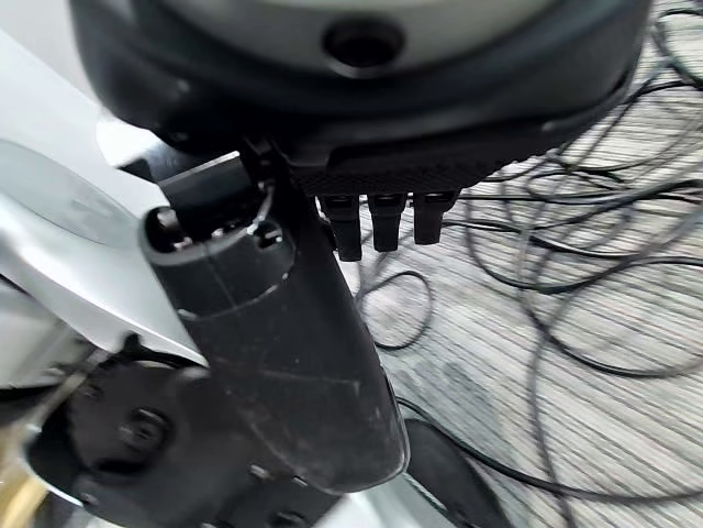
Q: how far between pixel x=615, y=430 and pixel x=180, y=62
Answer in mm. A rough figure will do.
A: 277
Q: Checking: how far is pixel x=123, y=285 from pixel x=163, y=435? Answer in mm. A rough figure will do.
A: 58
Q: How far does the camera sit from pixel x=163, y=435? Answer in mm. A rough figure will do.
A: 126
Q: How much farther off is pixel x=683, y=193 than pixel x=357, y=35? Answer in mm. A rough figure will do.
A: 202
